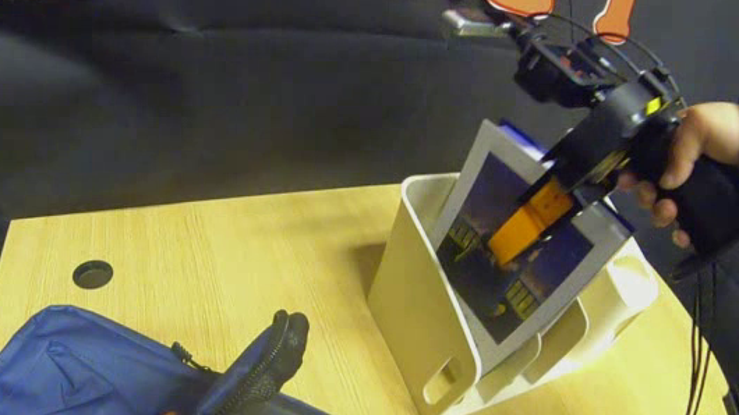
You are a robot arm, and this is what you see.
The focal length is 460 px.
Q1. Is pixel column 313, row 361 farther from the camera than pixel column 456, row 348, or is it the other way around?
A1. pixel column 313, row 361

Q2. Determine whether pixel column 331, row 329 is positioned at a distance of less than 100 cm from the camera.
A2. yep

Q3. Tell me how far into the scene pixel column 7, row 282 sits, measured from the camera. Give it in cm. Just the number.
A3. 45.7

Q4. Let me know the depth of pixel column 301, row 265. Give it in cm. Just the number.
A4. 62.5

